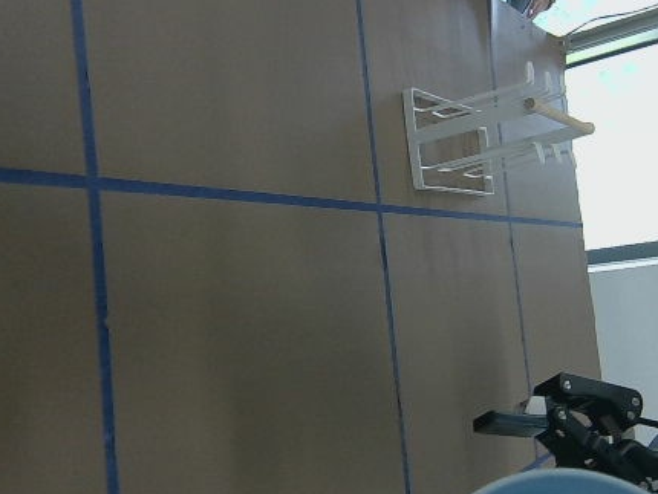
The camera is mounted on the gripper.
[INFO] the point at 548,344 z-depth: 49.1 inches
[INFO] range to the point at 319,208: 29.7 inches
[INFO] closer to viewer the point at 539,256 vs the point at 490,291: the point at 490,291
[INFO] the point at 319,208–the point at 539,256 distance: 25.5 inches
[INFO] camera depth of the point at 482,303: 41.4 inches
